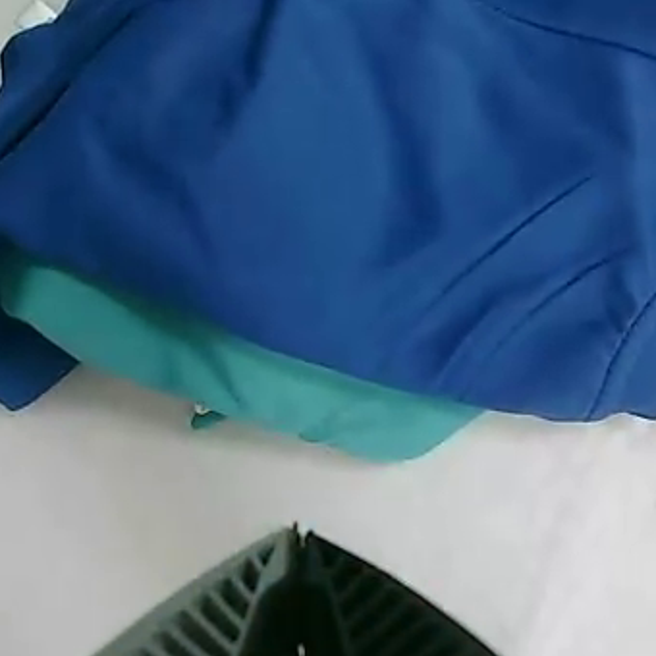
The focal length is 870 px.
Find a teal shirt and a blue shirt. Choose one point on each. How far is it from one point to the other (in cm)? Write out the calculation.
Teal shirt: at (255, 384), depth ≈ 26.3 cm
Blue shirt: at (408, 161), depth ≈ 24.9 cm
Difference across the image ≈ 7.8 cm
Depth difference = 26.3 − 24.9 = 1.4 cm
Total distance = √(difference across the image² + depth difference²) = √(7.8² + 1.4²) = 7.9 cm
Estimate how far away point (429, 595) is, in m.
0.281
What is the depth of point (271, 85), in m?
0.242
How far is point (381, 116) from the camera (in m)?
0.248
